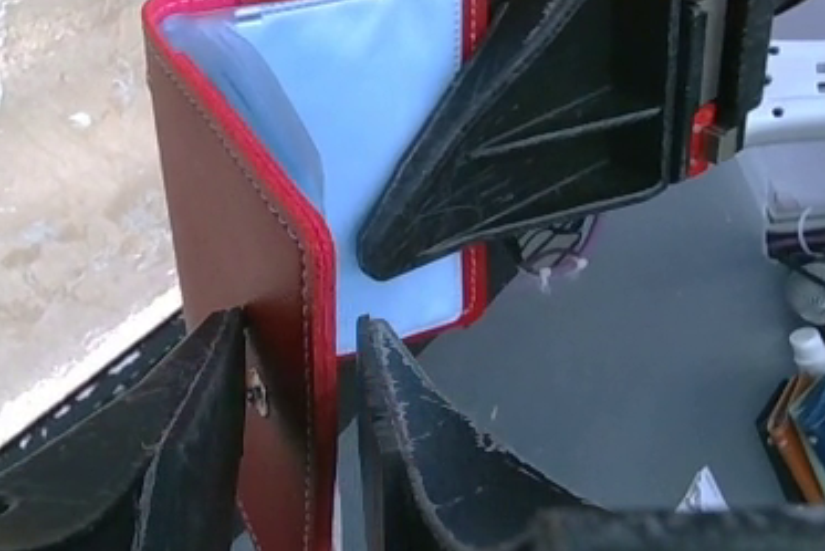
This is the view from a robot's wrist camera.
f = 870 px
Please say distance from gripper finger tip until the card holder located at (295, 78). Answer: Approximately 6 cm.
